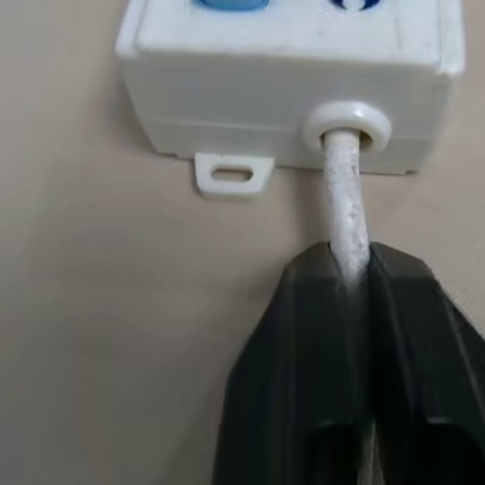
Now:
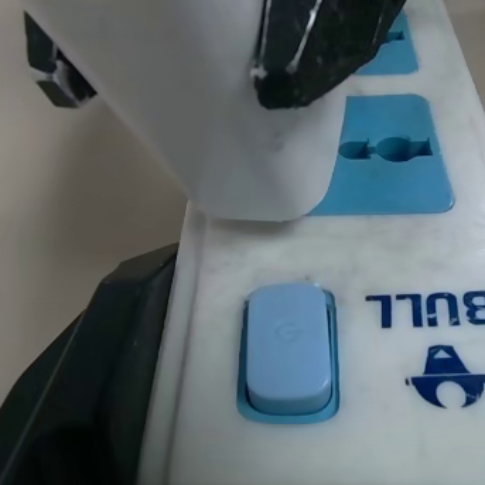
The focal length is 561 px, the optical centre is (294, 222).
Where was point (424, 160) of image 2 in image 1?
out of view
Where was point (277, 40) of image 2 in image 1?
out of view
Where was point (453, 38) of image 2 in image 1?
out of view
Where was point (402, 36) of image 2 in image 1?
out of view
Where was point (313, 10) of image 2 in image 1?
out of view
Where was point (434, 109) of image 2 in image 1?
out of view
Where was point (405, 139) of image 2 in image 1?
out of view
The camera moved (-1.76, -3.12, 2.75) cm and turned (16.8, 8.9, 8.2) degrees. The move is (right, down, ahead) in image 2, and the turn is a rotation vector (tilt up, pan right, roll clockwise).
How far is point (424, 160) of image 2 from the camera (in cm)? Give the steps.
Same point in image 1: out of view, so can't triangulate
Estimated depth ≈ 9.7 cm
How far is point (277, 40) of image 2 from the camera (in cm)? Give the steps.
Same point in image 1: out of view, so can't triangulate
Estimated depth ≈ 5.6 cm
